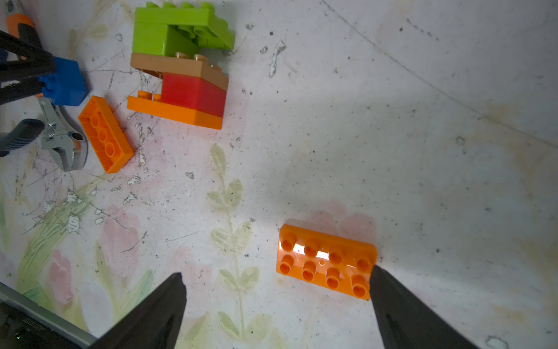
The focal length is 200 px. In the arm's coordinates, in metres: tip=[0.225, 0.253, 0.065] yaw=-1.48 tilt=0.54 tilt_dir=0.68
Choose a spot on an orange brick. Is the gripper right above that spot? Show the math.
Orange brick: at (334, 262)
Going straight down, the gripper lands at: (296, 248)
Offset right in the picture: about 0.026 m
Offset up in the picture: about -0.004 m
Picture right, in the arm's axes = (cos(yaw), sin(yaw)) = (cos(-1.48), sin(-1.48)) = (0.091, -0.996)
Picture up, in the arm's axes = (-sin(yaw), cos(yaw)) = (0.996, 0.091)
Move = offset right * picture right + offset up * picture up = 0.026 * (0.091, -0.996) + (-0.004) * (0.996, 0.091) = (-0.002, -0.026) m
New position = tip + move = (0.225, 0.253) + (-0.002, -0.026) = (0.223, 0.227) m
Distance to move = sqrt((-0.002)^2 + (-0.026)^2) = 0.026 m
Lined up (within 0.02 m)? 0.026 >= 0.02, so no
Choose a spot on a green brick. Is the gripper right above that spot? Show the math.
Green brick: at (157, 39)
Going straight down, the gripper lands at: (296, 248)
Offset right in the picture: about -0.091 m
Offset up in the picture: about 0.133 m
Picture right, in the arm's axes = (cos(yaw), sin(yaw)) = (cos(-1.48), sin(-1.48)) = (0.091, -0.996)
Picture up, in the arm's axes = (-sin(yaw), cos(yaw)) = (0.996, 0.091)
Move = offset right * picture right + offset up * picture up = -0.091 * (0.091, -0.996) + 0.133 * (0.996, 0.091) = (0.124, 0.103) m
New position = tip + move = (0.225, 0.253) + (0.124, 0.103) = (0.349, 0.356) m
Distance to move = sqrt(0.124^2 + 0.103^2) = 0.161 m
Lined up (within 0.02 m)? 0.161 >= 0.02, so no
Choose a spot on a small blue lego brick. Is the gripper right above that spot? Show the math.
Small blue lego brick: at (64, 90)
Going straight down, the gripper lands at: (296, 248)
Offset right in the picture: about -0.229 m
Offset up in the picture: about 0.119 m
Picture right, in the arm's axes = (cos(yaw), sin(yaw)) = (cos(-1.48), sin(-1.48)) = (0.091, -0.996)
Picture up, in the arm's axes = (-sin(yaw), cos(yaw)) = (0.996, 0.091)
Move = offset right * picture right + offset up * picture up = -0.229 * (0.091, -0.996) + 0.119 * (0.996, 0.091) = (0.098, 0.239) m
New position = tip + move = (0.225, 0.253) + (0.098, 0.239) = (0.323, 0.492) m
Distance to move = sqrt(0.098^2 + 0.239^2) = 0.258 m
Lined up (within 0.02 m)? 0.258 >= 0.02, so no
